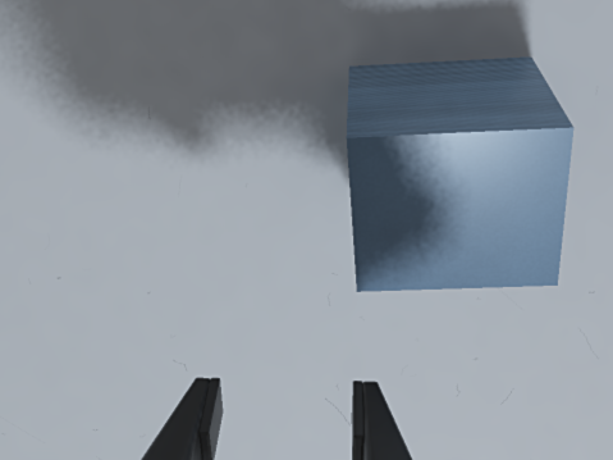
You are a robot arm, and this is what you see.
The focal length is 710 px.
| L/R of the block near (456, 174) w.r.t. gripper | Right. |
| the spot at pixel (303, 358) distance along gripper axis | 6.9cm. |
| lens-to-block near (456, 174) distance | 15.7cm. |
